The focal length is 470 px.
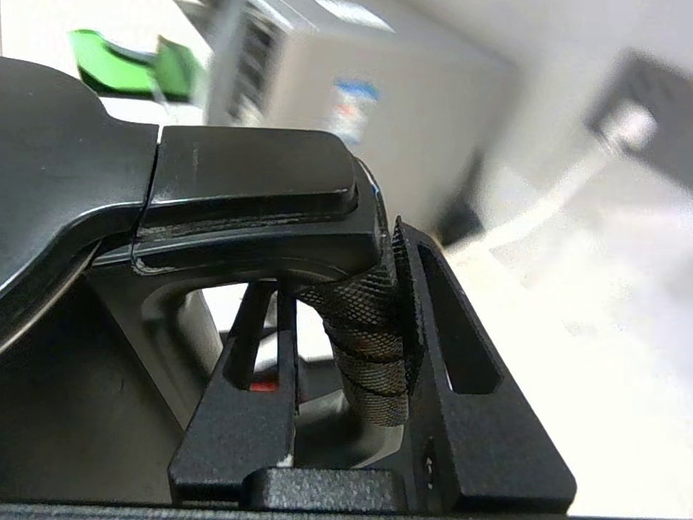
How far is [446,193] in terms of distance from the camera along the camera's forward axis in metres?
0.718

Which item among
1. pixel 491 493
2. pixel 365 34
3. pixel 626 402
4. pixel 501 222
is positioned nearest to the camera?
pixel 491 493

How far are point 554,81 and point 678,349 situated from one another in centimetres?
34.3

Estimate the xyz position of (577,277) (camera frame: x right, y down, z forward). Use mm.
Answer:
(293, 23, 614)

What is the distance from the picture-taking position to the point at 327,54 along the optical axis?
1.465ft

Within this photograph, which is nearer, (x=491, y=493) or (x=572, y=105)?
(x=491, y=493)

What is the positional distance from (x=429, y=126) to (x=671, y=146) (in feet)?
0.839

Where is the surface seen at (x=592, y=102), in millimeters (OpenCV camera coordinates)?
(288, -185, 569)

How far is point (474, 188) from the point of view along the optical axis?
2.364 feet

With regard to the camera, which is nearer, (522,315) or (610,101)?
(610,101)

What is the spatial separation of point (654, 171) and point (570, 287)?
17.0 cm

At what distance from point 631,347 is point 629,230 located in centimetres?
13.7

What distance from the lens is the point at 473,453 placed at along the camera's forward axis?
2.75 inches

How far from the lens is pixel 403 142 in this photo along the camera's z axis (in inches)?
22.97

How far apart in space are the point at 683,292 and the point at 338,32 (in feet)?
1.485

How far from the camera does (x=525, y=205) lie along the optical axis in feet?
2.169

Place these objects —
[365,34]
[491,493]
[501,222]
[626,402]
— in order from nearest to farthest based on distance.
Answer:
[491,493] → [365,34] → [626,402] → [501,222]

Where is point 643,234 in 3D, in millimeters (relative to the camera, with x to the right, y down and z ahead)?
(333, -29, 547)

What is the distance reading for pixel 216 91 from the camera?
19.96 inches

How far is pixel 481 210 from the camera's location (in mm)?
715

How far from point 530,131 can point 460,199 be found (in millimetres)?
147

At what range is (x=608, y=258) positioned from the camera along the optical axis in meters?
0.582

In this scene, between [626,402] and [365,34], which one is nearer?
[365,34]
